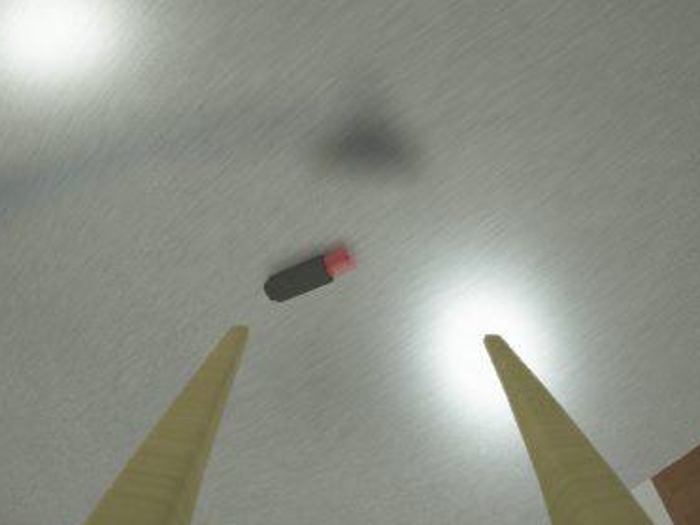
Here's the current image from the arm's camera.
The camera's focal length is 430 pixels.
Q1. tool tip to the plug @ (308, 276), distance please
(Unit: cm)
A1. The fingertips are 11.3 centimetres from the plug @ (308, 276).

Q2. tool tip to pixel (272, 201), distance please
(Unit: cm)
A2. The fingertips are 12.8 centimetres from pixel (272, 201).

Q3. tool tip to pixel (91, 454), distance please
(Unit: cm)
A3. The fingertips are 37.0 centimetres from pixel (91, 454).

